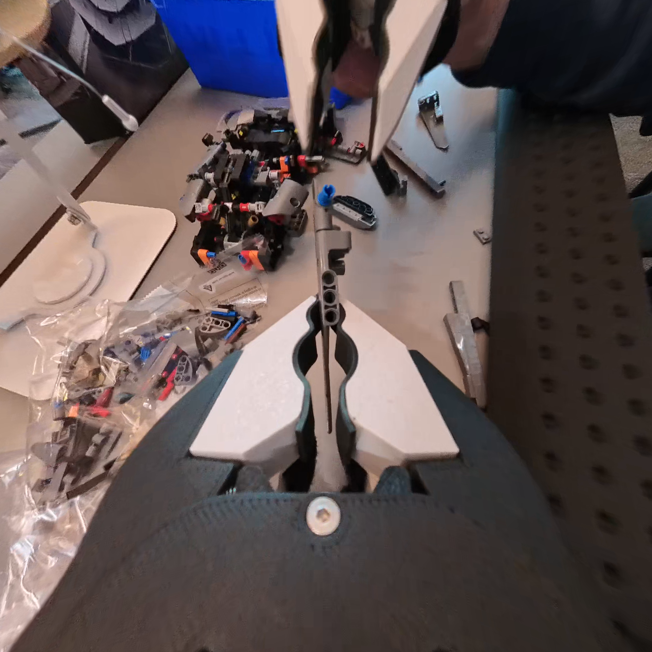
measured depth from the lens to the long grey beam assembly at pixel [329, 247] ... 12.1 cm
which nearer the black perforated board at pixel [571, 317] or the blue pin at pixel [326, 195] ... the blue pin
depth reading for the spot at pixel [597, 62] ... 22.0 cm
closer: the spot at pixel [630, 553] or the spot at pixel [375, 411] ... the spot at pixel [375, 411]
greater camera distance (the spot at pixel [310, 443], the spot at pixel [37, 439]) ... the spot at pixel [37, 439]
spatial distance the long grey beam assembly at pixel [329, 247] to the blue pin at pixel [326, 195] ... 2.1 cm
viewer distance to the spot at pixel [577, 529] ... 13.8 cm
